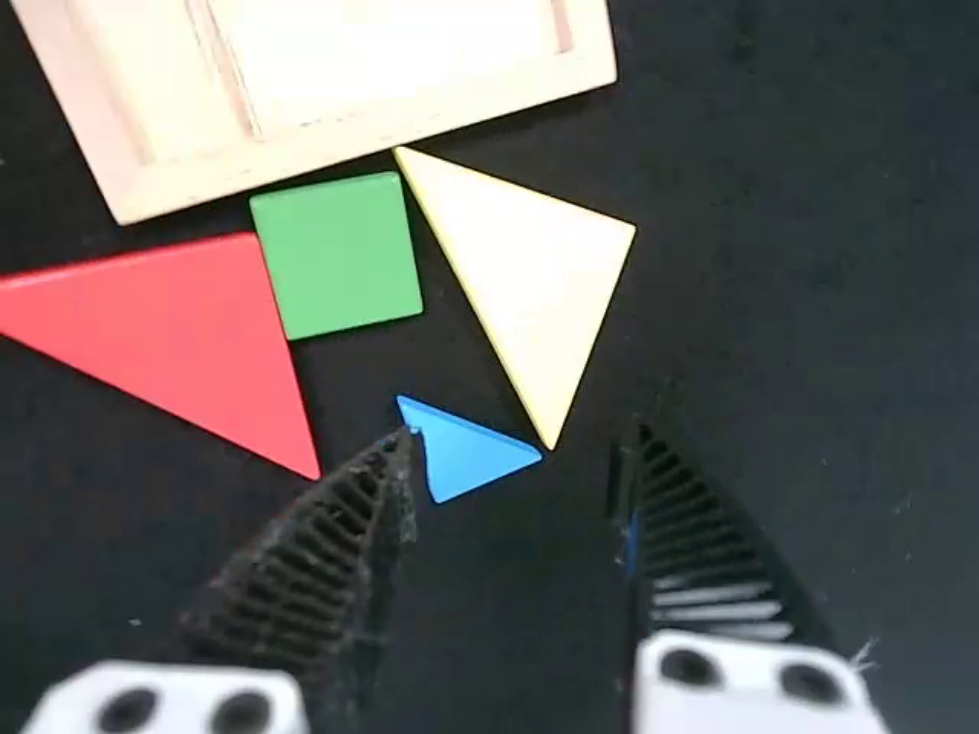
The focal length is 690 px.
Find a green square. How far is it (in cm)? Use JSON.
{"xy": [338, 253], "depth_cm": 17.0}
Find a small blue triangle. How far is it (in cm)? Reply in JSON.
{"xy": [462, 453], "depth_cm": 19.7}
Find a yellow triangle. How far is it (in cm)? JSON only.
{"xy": [528, 276], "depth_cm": 18.7}
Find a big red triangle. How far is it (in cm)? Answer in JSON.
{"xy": [170, 344], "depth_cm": 16.6}
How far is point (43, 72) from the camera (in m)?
0.14
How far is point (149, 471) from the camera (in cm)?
18.1
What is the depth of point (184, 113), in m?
0.15
